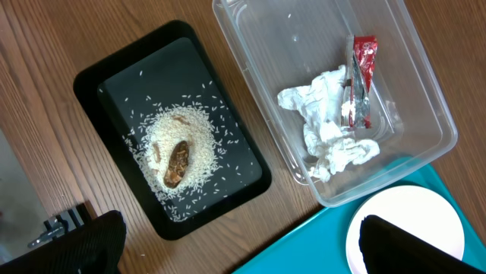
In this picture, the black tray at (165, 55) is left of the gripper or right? I'm going with left.
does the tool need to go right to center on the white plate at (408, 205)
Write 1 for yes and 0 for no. 1
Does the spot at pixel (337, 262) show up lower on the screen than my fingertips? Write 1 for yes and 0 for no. 1.
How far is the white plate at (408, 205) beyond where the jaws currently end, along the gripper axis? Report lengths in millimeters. Something like 235 millimeters.
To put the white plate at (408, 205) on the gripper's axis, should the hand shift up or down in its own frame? Go down.
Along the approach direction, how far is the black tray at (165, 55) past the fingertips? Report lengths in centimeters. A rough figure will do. 31 centimeters ahead.
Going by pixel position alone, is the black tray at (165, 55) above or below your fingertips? In the photo, the black tray at (165, 55) is above the fingertips.
